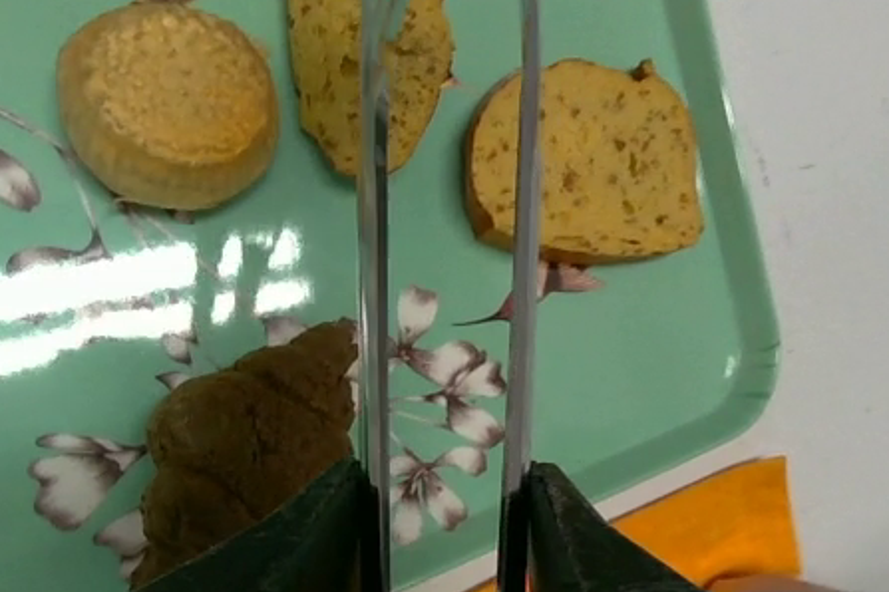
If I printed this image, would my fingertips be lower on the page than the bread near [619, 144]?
yes
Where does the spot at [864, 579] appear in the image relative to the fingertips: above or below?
below
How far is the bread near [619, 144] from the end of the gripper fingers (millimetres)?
approx. 225 millimetres
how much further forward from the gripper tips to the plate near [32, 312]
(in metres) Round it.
approx. 0.10 metres
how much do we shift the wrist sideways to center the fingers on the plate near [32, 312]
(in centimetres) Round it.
left by 14 centimetres
